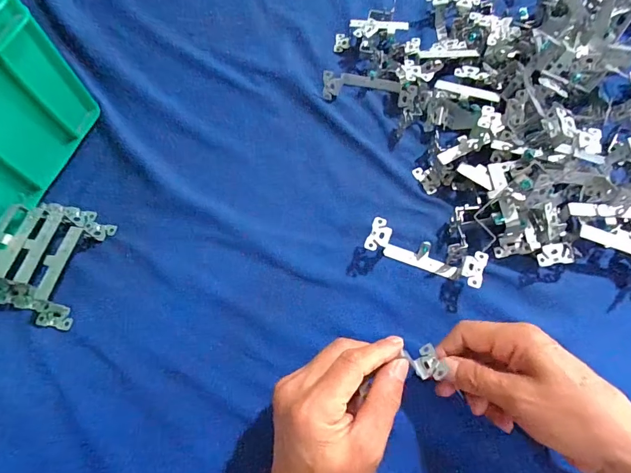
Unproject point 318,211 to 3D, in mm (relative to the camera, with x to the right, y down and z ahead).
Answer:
(4, -25, 404)

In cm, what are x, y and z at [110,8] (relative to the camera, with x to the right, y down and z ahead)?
(-26.6, -30.0, 54.2)

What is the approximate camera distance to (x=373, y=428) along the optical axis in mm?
249

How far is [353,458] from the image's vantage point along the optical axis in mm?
241

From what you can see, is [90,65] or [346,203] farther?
[90,65]

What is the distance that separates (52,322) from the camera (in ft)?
1.228

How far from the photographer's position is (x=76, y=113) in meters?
0.444

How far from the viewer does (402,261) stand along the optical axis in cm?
37.5

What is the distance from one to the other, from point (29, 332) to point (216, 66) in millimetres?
346

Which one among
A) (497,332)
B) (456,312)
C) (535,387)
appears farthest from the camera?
(456,312)

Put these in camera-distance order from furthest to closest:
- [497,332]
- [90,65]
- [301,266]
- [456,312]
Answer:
[90,65], [301,266], [456,312], [497,332]

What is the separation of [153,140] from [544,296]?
1.431ft

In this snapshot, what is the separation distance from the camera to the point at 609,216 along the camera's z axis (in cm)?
34.2

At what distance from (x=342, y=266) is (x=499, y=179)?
0.171 meters

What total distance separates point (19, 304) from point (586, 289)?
1.708ft

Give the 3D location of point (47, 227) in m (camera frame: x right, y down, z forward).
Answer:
(-0.246, -0.008, 0.387)

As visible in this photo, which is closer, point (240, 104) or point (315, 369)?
point (315, 369)

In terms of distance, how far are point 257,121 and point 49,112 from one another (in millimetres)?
203

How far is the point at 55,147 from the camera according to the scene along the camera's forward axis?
0.431 m

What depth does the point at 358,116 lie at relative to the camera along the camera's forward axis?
441 mm

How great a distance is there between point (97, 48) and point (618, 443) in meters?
0.642

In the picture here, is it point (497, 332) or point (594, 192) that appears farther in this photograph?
point (594, 192)

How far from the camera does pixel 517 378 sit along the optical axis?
25.5cm
